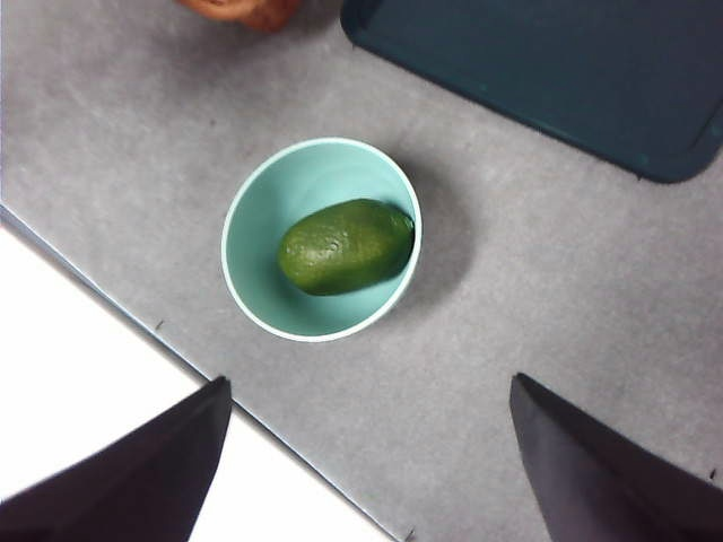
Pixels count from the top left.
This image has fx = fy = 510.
Answer with one object name: which is closer to the gripper's fingertips, the dark tray at (x=564, y=68) or the avocado at (x=343, y=246)? avocado
Gripper fingertips to the teal bowl at (x=244, y=283), straight line: at most 17 inches? (Y/N) Y
